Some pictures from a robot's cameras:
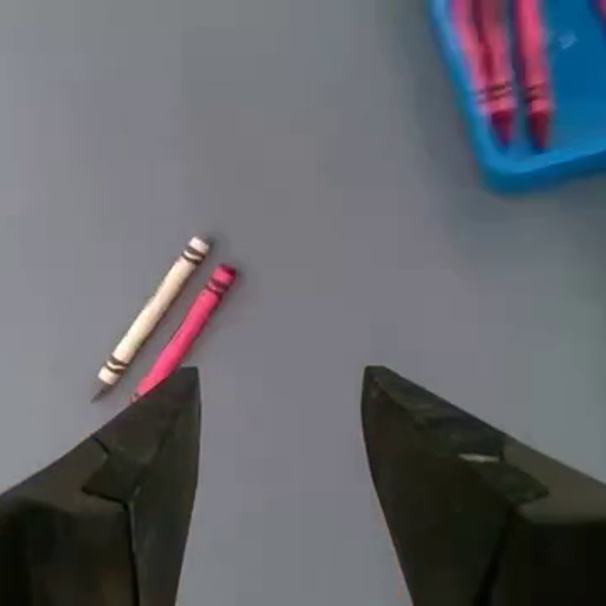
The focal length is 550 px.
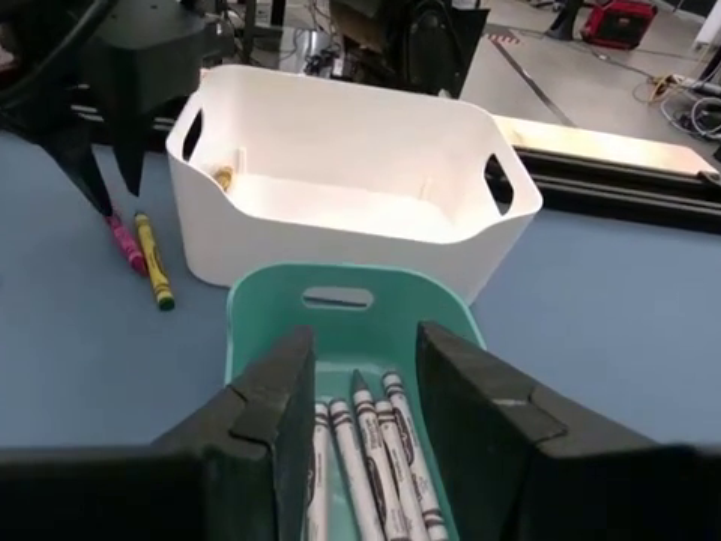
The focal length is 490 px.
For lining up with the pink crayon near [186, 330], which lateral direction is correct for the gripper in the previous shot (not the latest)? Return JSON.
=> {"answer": "left"}
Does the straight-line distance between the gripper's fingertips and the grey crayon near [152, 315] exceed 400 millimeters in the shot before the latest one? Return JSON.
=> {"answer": false}
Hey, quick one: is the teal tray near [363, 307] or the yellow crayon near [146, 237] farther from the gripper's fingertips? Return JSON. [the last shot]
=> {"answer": "yellow crayon"}
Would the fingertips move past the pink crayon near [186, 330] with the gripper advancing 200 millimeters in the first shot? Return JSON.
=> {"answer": true}
